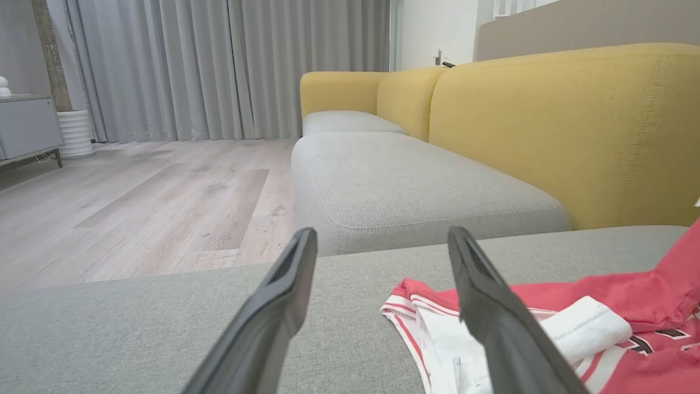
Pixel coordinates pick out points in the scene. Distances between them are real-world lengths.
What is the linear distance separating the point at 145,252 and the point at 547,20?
1.69 m

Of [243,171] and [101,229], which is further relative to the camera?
[243,171]

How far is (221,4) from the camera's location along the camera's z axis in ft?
10.31

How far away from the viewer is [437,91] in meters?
1.51

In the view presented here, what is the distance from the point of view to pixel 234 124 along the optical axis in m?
3.47

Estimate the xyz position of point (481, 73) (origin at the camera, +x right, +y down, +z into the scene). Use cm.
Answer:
(46.5, -43.7, 113.5)

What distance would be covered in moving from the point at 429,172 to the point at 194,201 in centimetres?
132.6

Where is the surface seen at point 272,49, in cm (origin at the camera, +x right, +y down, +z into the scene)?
(-73.8, -142.8, 329.5)

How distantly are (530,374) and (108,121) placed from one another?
4.11m

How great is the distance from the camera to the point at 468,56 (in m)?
1.77

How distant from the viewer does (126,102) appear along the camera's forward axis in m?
3.31

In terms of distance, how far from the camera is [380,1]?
326.1cm

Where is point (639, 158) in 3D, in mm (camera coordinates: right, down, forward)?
(556, -76, 572)

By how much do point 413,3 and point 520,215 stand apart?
253.8 centimetres

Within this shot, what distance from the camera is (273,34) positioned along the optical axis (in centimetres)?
325.5

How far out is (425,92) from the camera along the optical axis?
63.85 inches

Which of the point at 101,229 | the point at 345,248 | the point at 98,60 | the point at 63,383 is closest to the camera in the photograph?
the point at 63,383

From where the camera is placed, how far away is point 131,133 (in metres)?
3.39

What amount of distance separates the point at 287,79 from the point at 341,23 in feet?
2.50

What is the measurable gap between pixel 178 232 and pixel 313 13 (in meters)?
2.70

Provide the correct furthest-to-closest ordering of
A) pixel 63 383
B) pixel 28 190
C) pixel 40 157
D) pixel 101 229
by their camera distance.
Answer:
1. pixel 40 157
2. pixel 28 190
3. pixel 101 229
4. pixel 63 383

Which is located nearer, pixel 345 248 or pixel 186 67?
pixel 345 248

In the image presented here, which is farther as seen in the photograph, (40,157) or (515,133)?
(40,157)
